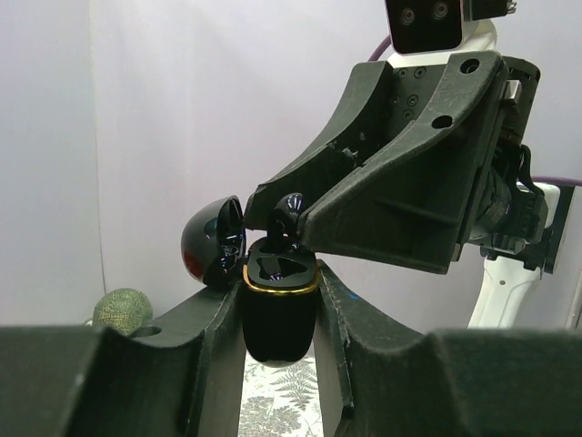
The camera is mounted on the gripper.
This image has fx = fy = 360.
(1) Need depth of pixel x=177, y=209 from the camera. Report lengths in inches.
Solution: 32.1in
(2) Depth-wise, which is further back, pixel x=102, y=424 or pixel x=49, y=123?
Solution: pixel x=49, y=123
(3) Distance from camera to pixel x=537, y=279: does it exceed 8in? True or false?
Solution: true
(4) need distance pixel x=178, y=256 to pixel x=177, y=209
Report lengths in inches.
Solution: 4.4in
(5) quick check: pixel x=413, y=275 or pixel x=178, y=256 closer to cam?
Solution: pixel x=413, y=275
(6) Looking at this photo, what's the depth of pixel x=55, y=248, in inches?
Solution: 30.4in
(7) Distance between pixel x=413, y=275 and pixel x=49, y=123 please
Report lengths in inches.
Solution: 31.5in
